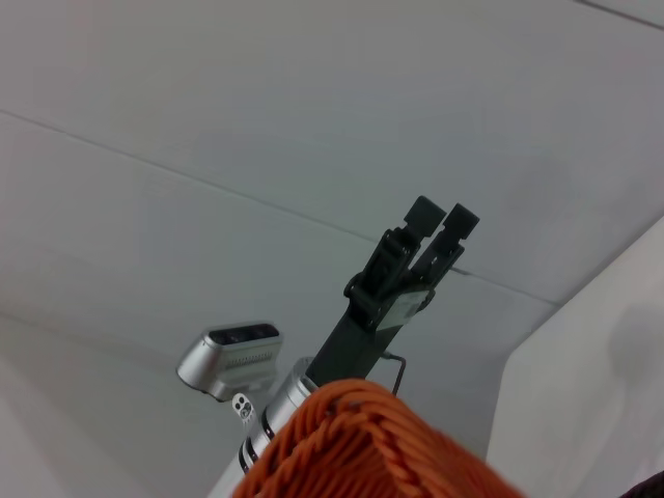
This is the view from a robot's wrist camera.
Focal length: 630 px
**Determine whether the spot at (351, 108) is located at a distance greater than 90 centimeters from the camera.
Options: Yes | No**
No

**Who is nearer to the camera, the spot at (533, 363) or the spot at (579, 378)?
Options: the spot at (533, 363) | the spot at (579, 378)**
the spot at (579, 378)

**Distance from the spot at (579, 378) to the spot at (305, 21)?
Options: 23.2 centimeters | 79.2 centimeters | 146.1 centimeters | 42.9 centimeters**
42.9 centimeters

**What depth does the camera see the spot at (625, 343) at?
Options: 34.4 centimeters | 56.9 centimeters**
56.9 centimeters

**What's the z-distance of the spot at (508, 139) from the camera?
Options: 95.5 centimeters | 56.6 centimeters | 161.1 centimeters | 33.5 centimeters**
56.6 centimeters

